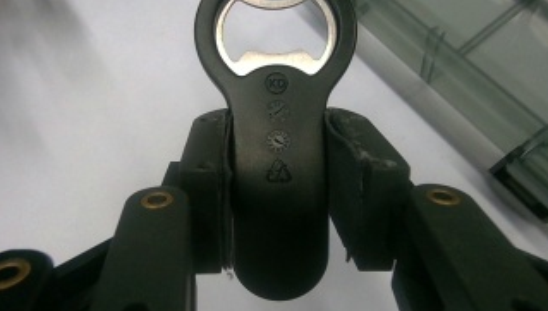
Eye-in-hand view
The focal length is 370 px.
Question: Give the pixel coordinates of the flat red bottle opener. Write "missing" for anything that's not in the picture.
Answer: missing

